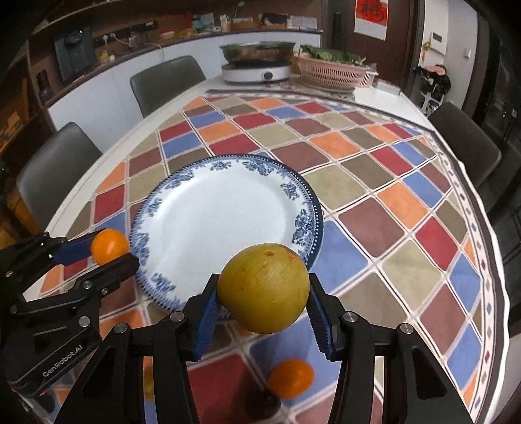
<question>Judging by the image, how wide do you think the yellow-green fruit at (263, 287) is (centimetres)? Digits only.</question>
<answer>4.4</answer>
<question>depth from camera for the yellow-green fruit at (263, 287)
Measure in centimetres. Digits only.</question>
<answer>8.5</answer>
